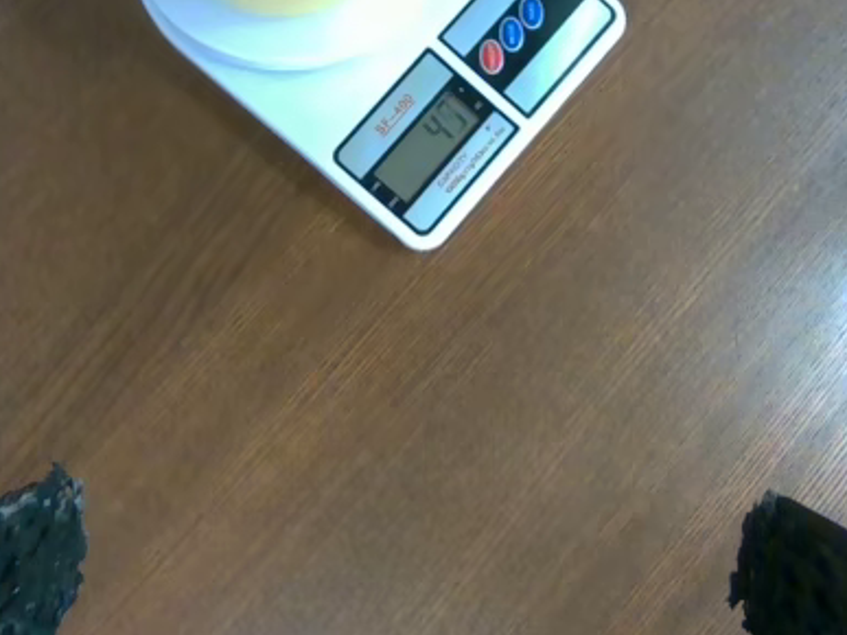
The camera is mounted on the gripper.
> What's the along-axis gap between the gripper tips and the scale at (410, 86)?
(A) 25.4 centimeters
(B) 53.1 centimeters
(A) 25.4 centimeters
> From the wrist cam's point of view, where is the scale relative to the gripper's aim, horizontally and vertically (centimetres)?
0.5 centimeters left, 0.9 centimeters up
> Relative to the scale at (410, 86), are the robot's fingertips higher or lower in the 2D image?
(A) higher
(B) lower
(B) lower
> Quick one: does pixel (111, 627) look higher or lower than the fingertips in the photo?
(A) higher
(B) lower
(B) lower
